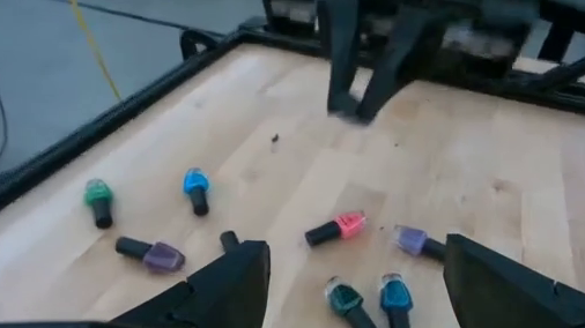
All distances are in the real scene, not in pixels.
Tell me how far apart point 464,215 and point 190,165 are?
0.31m

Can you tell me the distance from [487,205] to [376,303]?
0.581 feet

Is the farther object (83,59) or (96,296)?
(83,59)

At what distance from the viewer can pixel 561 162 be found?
1.428 feet

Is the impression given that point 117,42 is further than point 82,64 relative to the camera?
Yes

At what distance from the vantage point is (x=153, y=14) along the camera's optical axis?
3232 mm

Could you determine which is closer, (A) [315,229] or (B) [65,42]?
(A) [315,229]

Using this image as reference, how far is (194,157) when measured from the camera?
1.476 feet

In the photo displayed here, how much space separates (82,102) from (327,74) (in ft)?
6.64

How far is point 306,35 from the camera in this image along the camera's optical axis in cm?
69.6

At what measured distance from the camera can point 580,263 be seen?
324 millimetres

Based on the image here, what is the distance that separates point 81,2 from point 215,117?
362.6 cm

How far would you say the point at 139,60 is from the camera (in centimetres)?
261.5

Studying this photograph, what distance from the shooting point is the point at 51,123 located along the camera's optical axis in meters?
2.06

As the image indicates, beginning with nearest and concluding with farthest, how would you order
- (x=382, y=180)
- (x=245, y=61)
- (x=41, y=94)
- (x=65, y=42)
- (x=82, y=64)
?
(x=382, y=180) → (x=245, y=61) → (x=41, y=94) → (x=82, y=64) → (x=65, y=42)

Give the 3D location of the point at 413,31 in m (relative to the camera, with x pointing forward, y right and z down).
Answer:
(0.219, 0.072, -0.078)

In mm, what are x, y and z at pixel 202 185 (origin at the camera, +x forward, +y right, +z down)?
(392, -91, 22)

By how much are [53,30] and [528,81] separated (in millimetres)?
3367

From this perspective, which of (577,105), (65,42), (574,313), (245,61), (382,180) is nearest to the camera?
(574,313)

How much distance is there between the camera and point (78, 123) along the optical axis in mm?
2051

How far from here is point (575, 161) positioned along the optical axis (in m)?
0.44

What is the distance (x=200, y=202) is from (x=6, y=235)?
17.9 cm

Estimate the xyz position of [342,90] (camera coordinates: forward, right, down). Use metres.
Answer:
(0.224, 0.030, -0.044)
